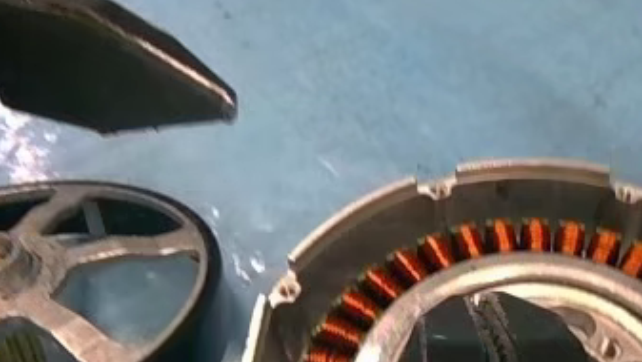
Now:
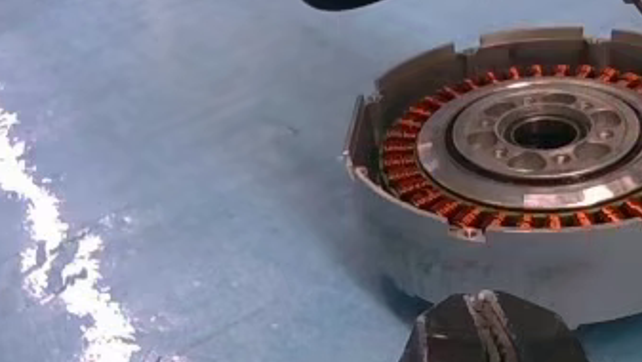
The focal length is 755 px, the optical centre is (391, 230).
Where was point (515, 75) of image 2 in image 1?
[503, 241]
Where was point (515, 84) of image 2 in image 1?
[505, 268]
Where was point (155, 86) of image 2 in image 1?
hidden
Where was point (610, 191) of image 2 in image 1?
out of view
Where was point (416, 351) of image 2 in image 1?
on the gripper
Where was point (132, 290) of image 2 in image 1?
out of view
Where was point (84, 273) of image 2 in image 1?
out of view
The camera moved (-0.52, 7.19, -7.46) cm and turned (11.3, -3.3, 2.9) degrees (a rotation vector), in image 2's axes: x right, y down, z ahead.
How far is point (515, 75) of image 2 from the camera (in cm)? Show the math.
In image 1: (503, 241)
Lens distortion: small
With the camera's turn undone = (503, 241) rotated by (-11.3, 3.3, -2.9) degrees = (555, 386)
Disparity in y = 386 - 75 = 311 px
Pixels from centre = 386 - 230 = 156 px
Depth = (focal length * move down - pixels from centre * move ahead) / disparity = (755 * 7.19 - 156 * (-7.46)) / 311 = (5428.45 - (-1163.76)) / 311 = 6592.21 / 311 = 21.2 cm
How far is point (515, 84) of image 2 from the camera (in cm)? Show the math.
In image 1: (505, 268)
Lens distortion: small
With the camera's turn undone = (505, 268) rotated by (-11.3, 3.3, -2.9) degrees = (560, 415)
Disparity in y = 415 - 84 = 331 px
Pixels from centre = 415 - 230 = 185 px
Depth = (focal length * move down - pixels from centre * move ahead) / disparity = (755 * 7.19 - 185 * (-7.46)) / 331 = (5428.45 - (-1380.1)) / 331 = 6808.55 / 331 = 20.6 cm
